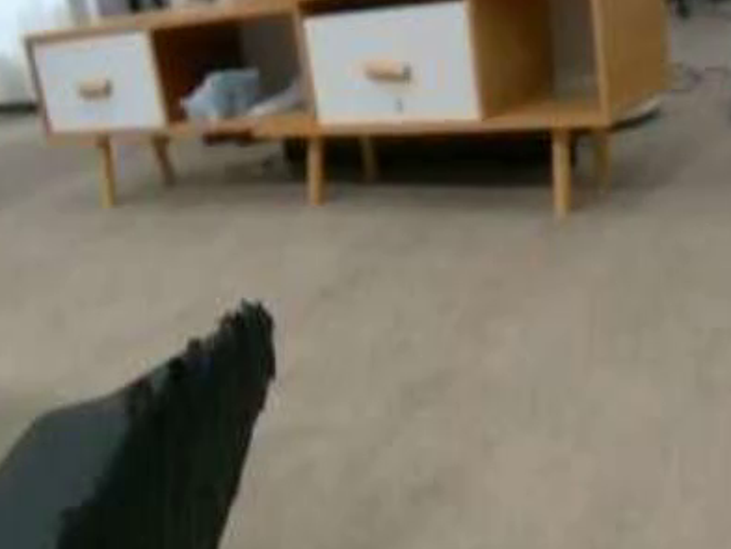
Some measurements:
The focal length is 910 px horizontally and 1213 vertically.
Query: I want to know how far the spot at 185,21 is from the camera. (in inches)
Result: I'd say 95.3 in.
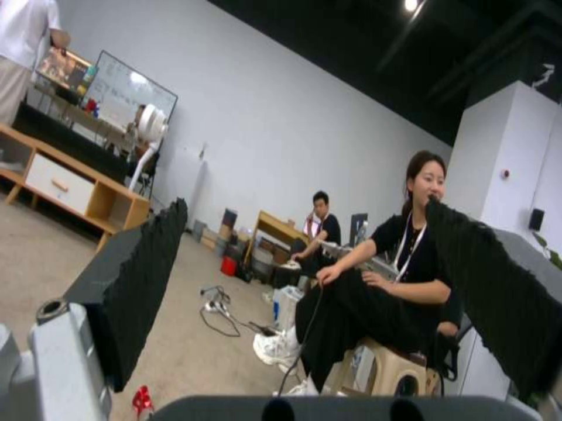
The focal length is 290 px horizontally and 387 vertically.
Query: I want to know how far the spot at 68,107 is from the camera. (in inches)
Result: I'd say 131.9 in.
